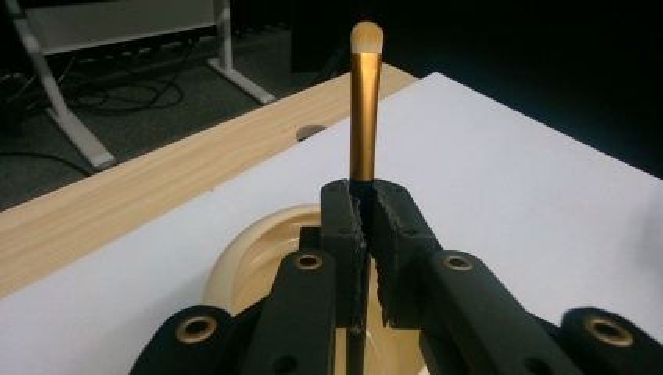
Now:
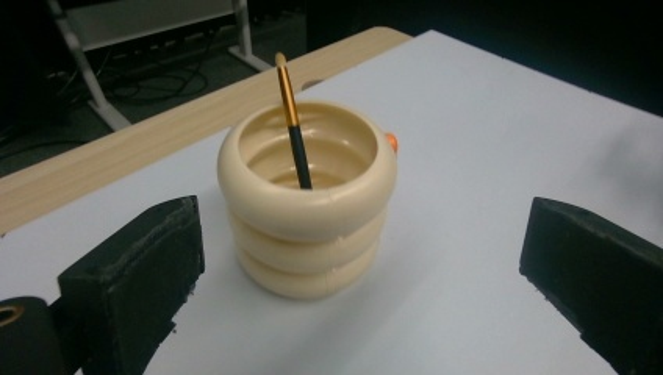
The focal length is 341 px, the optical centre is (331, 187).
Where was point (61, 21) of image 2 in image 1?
[20, 21]
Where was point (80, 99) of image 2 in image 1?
[37, 106]
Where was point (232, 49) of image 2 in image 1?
[211, 61]
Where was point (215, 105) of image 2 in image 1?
[194, 153]
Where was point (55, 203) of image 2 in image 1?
out of view
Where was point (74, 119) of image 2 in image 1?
[28, 128]
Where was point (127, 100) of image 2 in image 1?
[92, 110]
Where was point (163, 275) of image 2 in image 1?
on the gripper
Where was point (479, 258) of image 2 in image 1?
out of view
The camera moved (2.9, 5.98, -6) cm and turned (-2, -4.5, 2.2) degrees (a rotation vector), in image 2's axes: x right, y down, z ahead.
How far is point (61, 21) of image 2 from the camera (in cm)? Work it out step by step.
In image 1: (20, 21)
Lens distortion: small
Corrected for the turn = (20, 21) rotated by (2, 4.5, -2.2) degrees = (55, 29)
Parallax in y = 29 - 21 = 8 px, too small to triangulate
Depth by eye ≈ 122.1 cm
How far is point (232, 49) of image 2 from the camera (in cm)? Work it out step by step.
In image 1: (211, 61)
Lens distortion: small
Corrected for the turn = (211, 61) rotated by (2, 4.5, -2.2) degrees = (234, 55)
Parallax in y = 55 - 49 = 6 px, too small to triangulate
Depth by eye ≈ 187.8 cm
